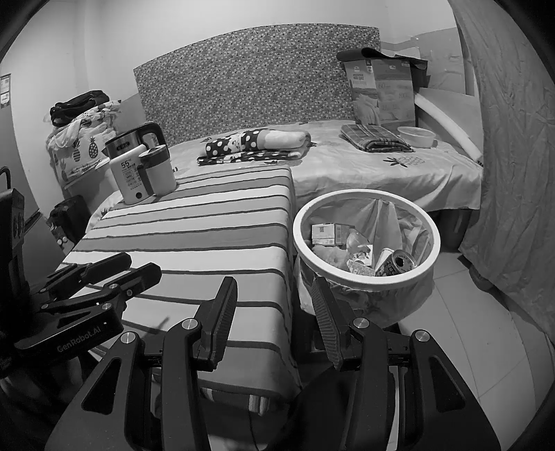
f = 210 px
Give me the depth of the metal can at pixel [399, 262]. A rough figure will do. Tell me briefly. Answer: Close to 26 cm.
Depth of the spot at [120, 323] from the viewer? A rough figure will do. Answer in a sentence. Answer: Its depth is about 9 cm.
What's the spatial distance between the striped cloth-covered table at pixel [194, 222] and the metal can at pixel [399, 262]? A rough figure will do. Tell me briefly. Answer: Straight line: 37 cm.
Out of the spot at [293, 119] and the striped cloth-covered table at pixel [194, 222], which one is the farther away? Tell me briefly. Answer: The spot at [293, 119], by depth.
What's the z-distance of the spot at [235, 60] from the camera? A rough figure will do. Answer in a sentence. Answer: Its depth is about 116 cm.
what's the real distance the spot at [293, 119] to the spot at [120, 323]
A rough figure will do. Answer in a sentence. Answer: They're about 162 cm apart.
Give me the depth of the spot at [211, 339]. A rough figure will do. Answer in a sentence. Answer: I'd say 7 cm.
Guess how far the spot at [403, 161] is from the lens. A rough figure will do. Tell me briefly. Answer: Approximately 70 cm.
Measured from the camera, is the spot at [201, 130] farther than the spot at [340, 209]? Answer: Yes.
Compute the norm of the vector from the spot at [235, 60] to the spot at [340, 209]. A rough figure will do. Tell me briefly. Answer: Straight line: 145 cm.
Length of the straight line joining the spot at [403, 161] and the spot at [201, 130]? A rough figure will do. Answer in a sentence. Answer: My estimate is 141 cm.
